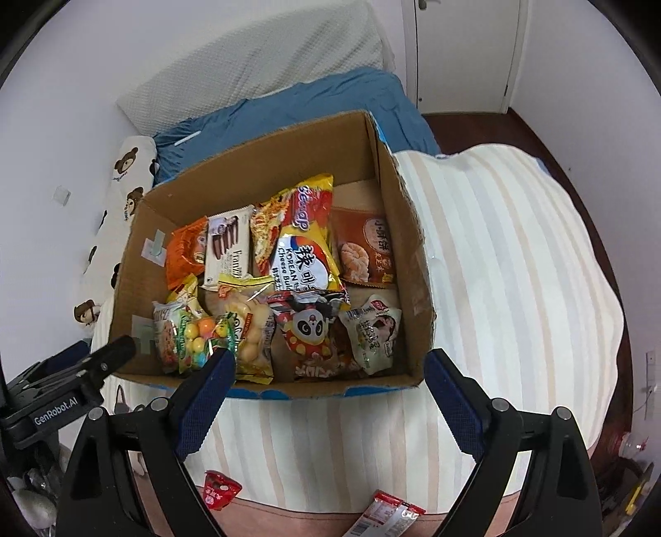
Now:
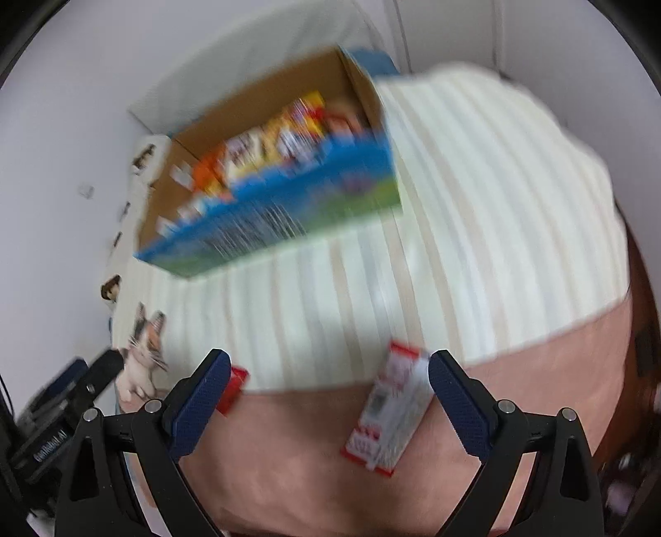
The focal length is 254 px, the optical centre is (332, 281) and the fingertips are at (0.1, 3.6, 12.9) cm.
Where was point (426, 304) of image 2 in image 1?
[415, 472]
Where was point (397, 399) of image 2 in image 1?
[377, 528]
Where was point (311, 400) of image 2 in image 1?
[300, 517]
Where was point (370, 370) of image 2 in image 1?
[356, 508]
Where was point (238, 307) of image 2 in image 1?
[229, 433]
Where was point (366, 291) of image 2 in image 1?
[360, 450]
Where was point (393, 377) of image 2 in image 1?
[376, 517]
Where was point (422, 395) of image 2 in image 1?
[398, 527]
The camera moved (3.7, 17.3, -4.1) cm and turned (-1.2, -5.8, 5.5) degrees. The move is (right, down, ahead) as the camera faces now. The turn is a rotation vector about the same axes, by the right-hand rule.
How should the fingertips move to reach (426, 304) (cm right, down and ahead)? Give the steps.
Same point in image 1: (415, 472)
Lens distortion: too large to triangulate
Estimated depth ≈ 25.1 cm
Right of the camera ≈ 9.7 cm
Down from the camera ≈ 2.3 cm
From the fingertips = (right, down, depth) - fingertips = (9.7, 2.3, 25.1) - (0.1, 3.6, 12.9) = (9.6, -1.3, 12.2) cm
Between the fingers? no
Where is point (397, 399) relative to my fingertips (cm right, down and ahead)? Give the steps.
Same point in image 1: (377, 528)
Lens distortion: too large to triangulate
Estimated depth ≈ 23.6 cm
Right of the camera ≈ 6.7 cm
Down from the camera ≈ 12.1 cm
From the fingertips = (right, down, depth) - fingertips = (6.7, 12.1, 23.6) - (0.1, 3.6, 12.9) = (6.6, 8.5, 10.7) cm
Between the fingers? no
